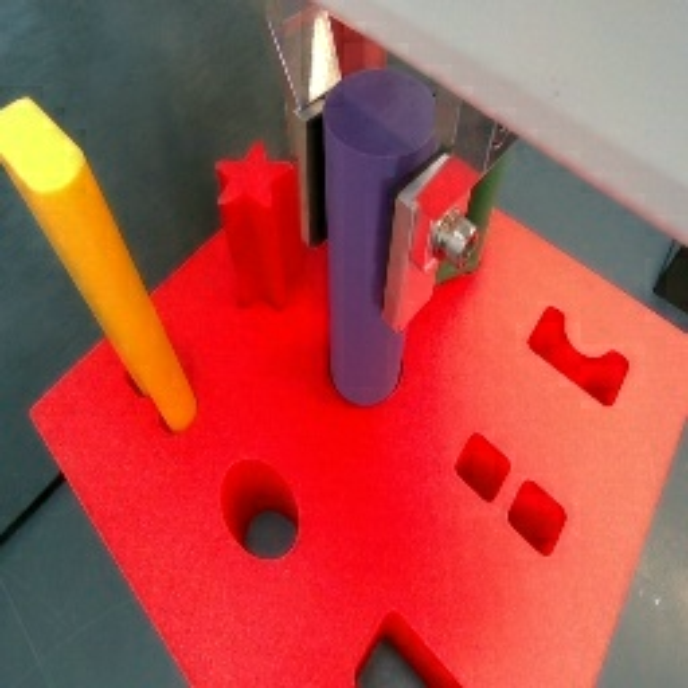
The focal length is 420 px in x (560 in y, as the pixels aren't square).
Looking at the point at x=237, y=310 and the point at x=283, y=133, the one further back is the point at x=283, y=133.
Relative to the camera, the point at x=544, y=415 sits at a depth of 185mm.
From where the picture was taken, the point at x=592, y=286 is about 215mm away.
